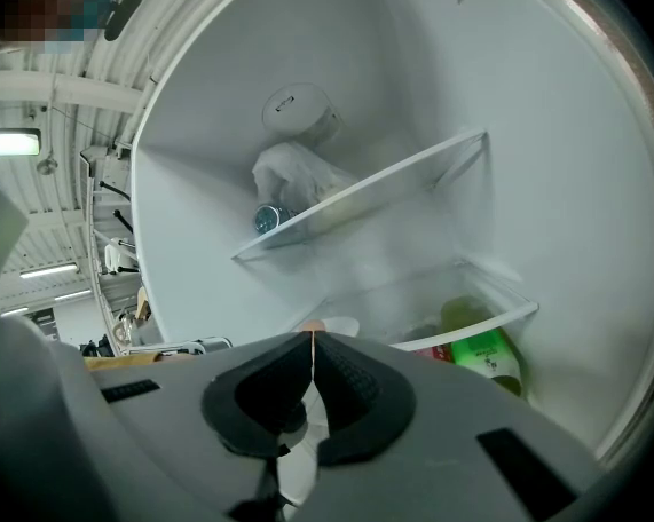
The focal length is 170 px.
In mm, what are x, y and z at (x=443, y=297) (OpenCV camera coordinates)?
(305, 96, 409)

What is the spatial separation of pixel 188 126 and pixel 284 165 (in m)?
0.186

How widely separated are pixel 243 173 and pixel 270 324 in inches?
13.91

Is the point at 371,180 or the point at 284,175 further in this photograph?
the point at 284,175

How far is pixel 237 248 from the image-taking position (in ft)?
1.027

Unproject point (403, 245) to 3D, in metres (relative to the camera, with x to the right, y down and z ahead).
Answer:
(0.206, -0.040, 0.447)

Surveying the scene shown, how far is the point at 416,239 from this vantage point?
432mm

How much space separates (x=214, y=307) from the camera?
0.238m

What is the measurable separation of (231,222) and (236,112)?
0.205 m

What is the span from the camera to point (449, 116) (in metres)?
0.169

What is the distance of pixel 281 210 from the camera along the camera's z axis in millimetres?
314

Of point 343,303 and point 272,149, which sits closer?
point 272,149

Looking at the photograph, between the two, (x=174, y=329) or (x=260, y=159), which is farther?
(x=260, y=159)

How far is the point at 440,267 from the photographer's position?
416mm

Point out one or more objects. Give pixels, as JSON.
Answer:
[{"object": "plate", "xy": [338, 327]}]

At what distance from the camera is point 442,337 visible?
0.578 ft

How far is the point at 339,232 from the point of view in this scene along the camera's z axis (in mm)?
508

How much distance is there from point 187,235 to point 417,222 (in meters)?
0.504
